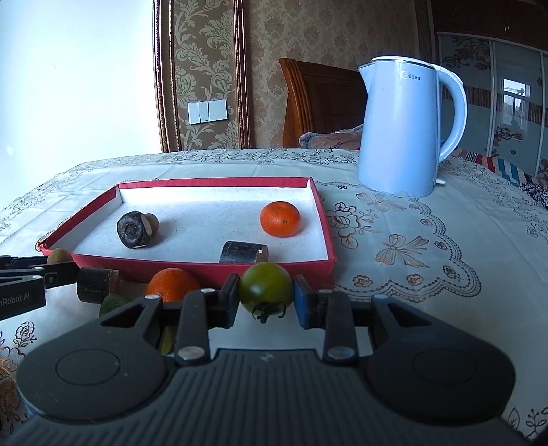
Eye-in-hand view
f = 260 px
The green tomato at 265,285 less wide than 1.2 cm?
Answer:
No.
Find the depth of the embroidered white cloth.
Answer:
Roughly 23.4 cm.
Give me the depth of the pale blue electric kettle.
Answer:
Roughly 36.4 cm.
